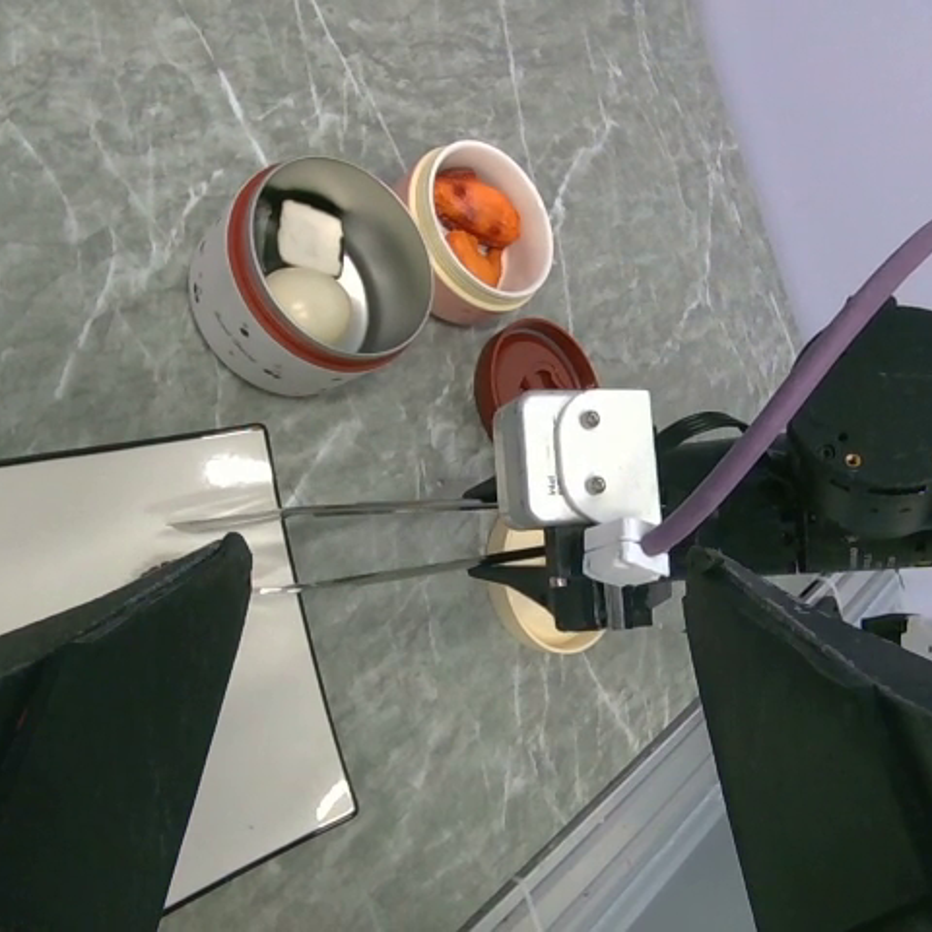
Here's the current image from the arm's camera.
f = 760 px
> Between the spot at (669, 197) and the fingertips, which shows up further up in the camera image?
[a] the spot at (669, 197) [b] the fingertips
a
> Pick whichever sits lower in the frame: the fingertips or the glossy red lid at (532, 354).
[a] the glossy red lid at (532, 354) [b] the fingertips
b
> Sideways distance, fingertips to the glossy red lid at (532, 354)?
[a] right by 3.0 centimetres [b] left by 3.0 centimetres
a
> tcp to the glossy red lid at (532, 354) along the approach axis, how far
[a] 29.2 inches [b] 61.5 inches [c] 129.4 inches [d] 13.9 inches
d
